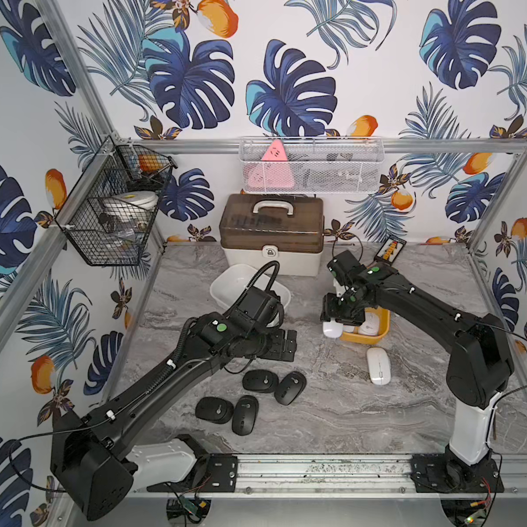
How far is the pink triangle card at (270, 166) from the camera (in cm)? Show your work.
Actual size ≈ 11.9 cm
Opposite edges: (270, 144), (270, 189)
Size in pixels = 189 − 144 = 45 px
Focal length ≈ 330 px
Distance = focal length × actual size / size in pixels = 330 × 11.9 / 45 = 87.3 cm
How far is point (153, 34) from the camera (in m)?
0.753
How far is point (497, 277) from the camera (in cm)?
112.9
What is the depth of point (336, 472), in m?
0.768
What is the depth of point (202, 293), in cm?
110.8
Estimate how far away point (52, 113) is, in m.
0.744
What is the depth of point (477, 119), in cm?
91.4
